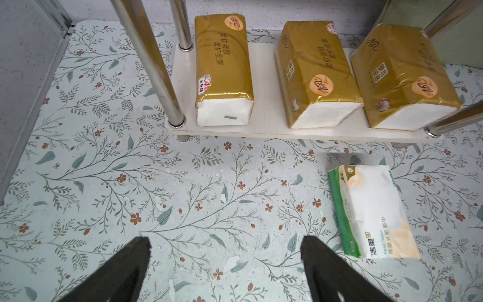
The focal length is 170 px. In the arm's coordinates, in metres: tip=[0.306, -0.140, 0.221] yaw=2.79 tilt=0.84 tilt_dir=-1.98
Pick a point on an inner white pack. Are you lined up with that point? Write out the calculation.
Inner white pack: pixel (376, 234)
Spot straight below the gripper: (221, 227)
Offset right in the picture ~ 0.230 m
Offset up in the picture ~ -0.007 m
Picture right, in the arm's axes = (cos(yaw), sin(yaw)) = (cos(2.79), sin(2.79)) = (-0.939, 0.344)
Picture up, in the arm's axes = (-sin(yaw), cos(yaw)) = (-0.344, -0.939)
Move = offset right * picture right + offset up * picture up = 0.230 * (-0.939, 0.344) + (-0.007) * (-0.344, -0.939) = (-0.214, 0.086) m
Goal = tip + move = (0.306, -0.140) + (-0.214, 0.086) = (0.092, -0.054) m
Length of the move = sqrt((-0.214)**2 + 0.086**2) = 0.231 m
Lined up (within 0.02 m)? 0.231 >= 0.02, so no
